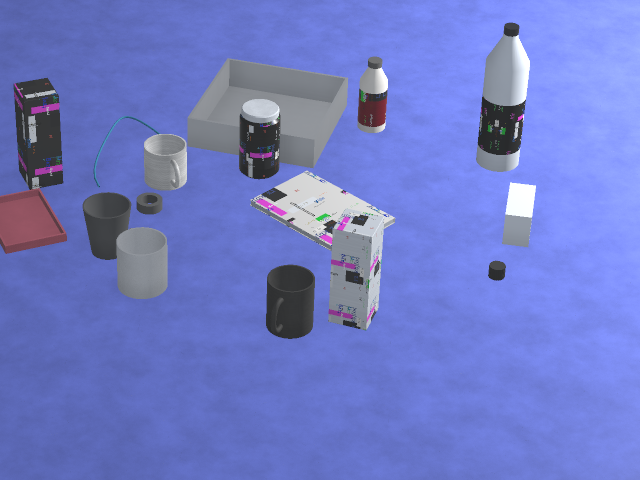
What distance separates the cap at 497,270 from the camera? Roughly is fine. around 11 feet
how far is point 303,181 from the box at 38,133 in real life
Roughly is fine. around 2 feet
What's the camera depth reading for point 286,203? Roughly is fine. around 12 feet
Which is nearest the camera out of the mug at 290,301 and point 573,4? the mug at 290,301
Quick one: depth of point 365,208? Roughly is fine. around 12 feet
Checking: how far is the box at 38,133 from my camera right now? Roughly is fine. around 11 feet
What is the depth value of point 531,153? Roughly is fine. around 12 feet
